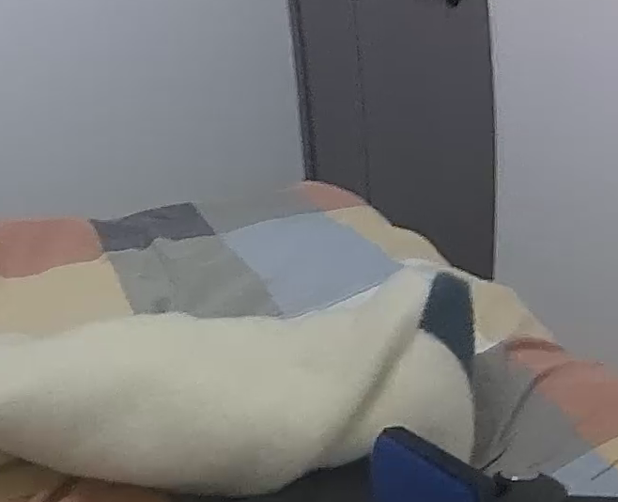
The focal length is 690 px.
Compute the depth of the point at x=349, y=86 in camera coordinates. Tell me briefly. 196 cm from the camera.
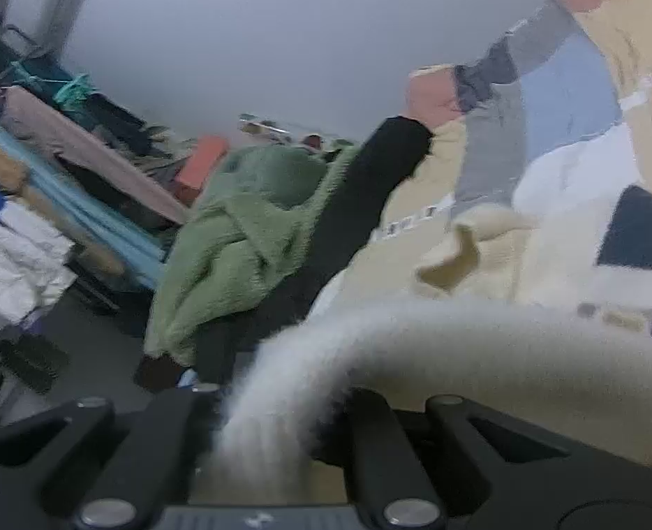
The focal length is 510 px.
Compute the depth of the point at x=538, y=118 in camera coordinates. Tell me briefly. 69 cm from the camera.
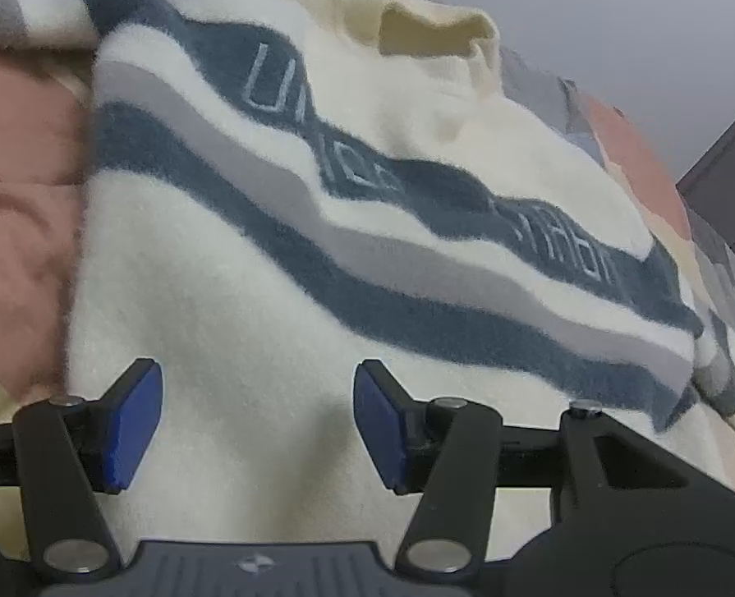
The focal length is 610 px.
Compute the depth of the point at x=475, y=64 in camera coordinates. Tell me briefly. 49 cm from the camera.
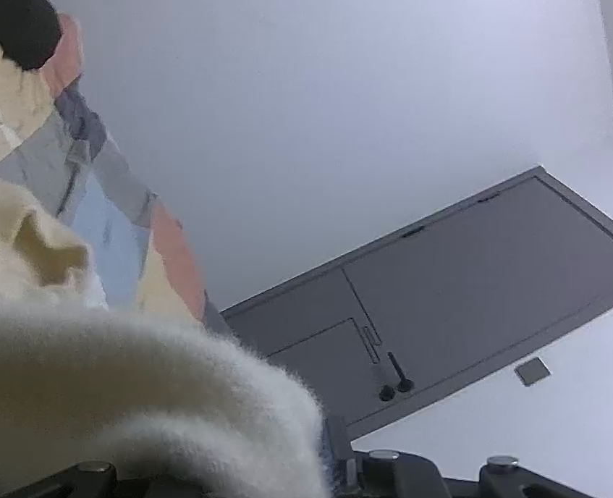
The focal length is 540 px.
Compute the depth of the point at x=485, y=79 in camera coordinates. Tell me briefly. 229 cm from the camera.
